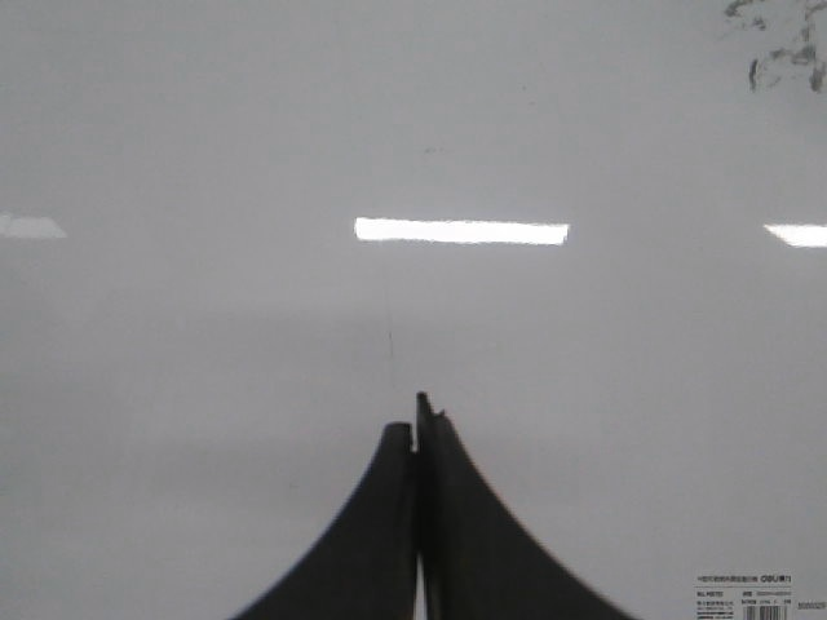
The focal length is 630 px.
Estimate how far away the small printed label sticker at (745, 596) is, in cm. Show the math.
Actual size ≈ 4.5 cm
Endpoints: (695, 596), (794, 596)
Size in the image = 794 - 695 = 99 px
Depth = focal length × actual size / size in the image = 630 × 4.5 / 99 = 28.6 cm
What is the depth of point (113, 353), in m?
0.318
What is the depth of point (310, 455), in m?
0.317
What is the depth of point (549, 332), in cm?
31.1
